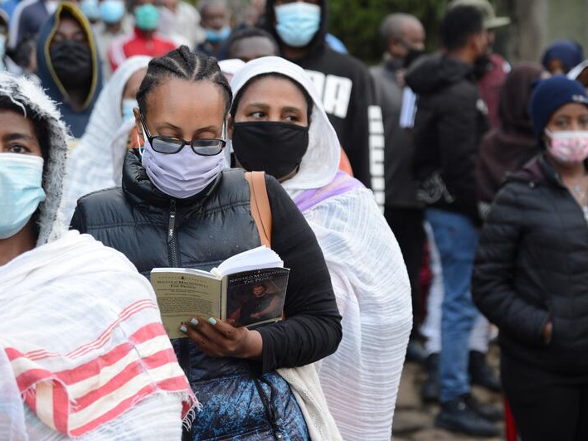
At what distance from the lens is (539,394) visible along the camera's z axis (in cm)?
442

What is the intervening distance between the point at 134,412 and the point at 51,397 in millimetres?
198

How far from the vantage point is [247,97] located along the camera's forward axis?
3431 mm

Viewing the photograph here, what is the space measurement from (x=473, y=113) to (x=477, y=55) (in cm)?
60

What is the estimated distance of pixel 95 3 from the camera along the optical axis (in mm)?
9762

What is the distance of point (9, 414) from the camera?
6.90 ft

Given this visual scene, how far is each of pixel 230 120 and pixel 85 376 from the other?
1.50 m

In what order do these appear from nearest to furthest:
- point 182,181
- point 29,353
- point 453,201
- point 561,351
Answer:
point 29,353
point 182,181
point 561,351
point 453,201

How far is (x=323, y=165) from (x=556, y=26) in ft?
30.3

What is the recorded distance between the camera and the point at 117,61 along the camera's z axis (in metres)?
7.69

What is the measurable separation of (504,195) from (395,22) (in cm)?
397

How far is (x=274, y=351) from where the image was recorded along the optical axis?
254 centimetres

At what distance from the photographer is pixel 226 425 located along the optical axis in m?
2.47

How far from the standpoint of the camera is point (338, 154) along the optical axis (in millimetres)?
3491

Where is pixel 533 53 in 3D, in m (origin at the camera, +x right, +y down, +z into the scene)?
(3.01, -2.10, 11.81)

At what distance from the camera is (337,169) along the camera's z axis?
350 cm

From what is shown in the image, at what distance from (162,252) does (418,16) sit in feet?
33.0

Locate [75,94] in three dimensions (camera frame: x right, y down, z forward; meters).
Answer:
(-1.39, -0.81, 5.98)

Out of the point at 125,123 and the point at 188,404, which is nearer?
the point at 188,404

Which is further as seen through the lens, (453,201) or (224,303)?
(453,201)

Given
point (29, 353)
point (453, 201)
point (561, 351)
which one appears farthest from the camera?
point (453, 201)

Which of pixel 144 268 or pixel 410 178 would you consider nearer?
pixel 144 268

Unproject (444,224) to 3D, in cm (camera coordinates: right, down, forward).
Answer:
(103, 3, 644)
